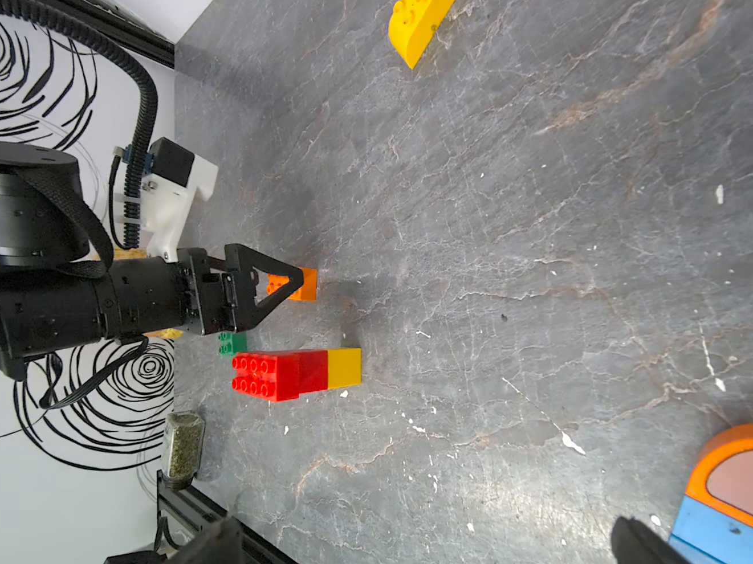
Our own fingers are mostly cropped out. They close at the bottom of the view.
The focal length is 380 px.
how far to the yellow rounded-top lego brick at <422, 8> from gripper tips in each direction
[cm] Reply in plain English. Answer: About 0.8 centimetres to the left, 15.8 centimetres up and 29.7 centimetres forward.
